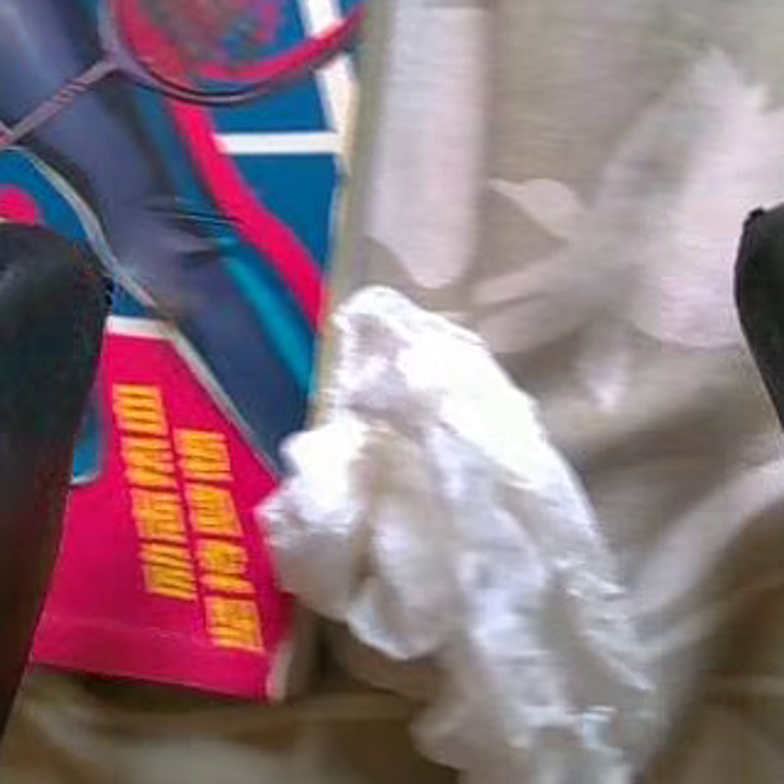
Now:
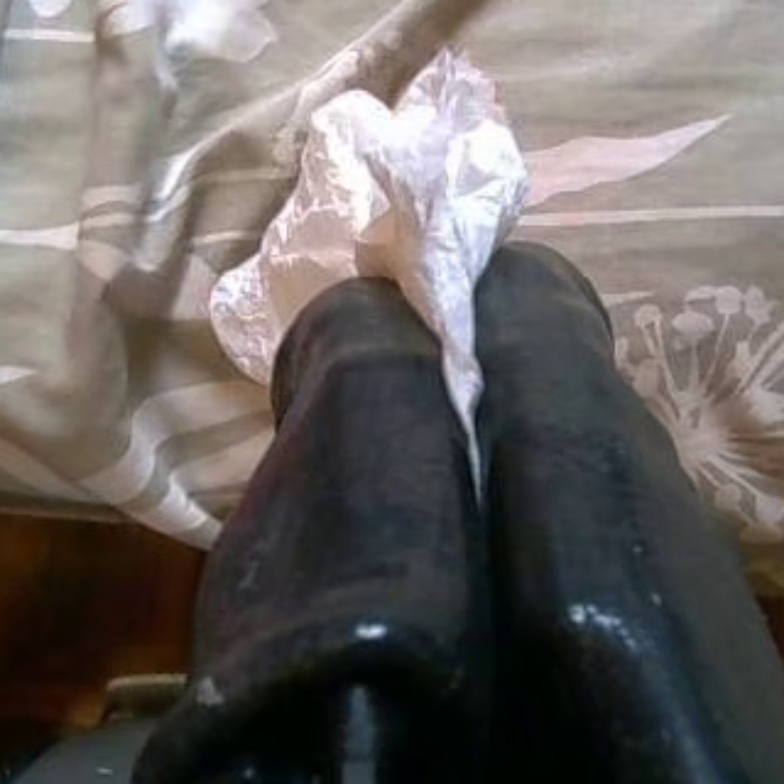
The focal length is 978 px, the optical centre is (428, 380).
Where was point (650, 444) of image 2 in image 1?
on the gripper
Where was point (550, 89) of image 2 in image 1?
out of view
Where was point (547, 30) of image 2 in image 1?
out of view
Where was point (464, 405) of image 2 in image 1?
moved
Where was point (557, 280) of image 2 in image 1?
moved
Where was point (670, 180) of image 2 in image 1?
out of view
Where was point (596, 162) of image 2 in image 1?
out of view
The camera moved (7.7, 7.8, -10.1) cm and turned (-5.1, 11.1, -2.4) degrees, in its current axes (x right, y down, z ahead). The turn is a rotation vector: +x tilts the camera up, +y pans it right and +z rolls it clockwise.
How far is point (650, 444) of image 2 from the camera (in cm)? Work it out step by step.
In image 1: it moves with the camera, so can't triangulate
Depth ≈ 6.4 cm
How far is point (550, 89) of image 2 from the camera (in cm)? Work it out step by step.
In image 1: out of view, so can't triangulate
Depth ≈ 21.7 cm
